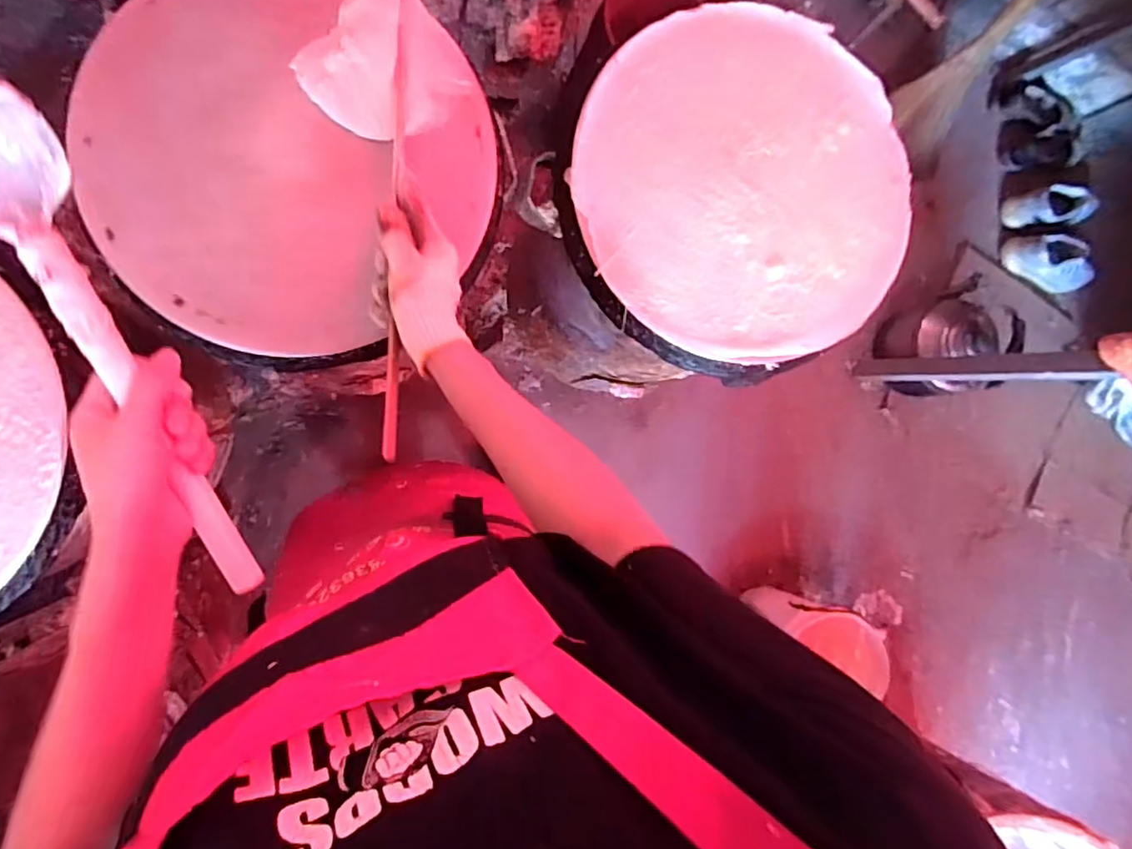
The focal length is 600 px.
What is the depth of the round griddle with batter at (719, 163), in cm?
63.4
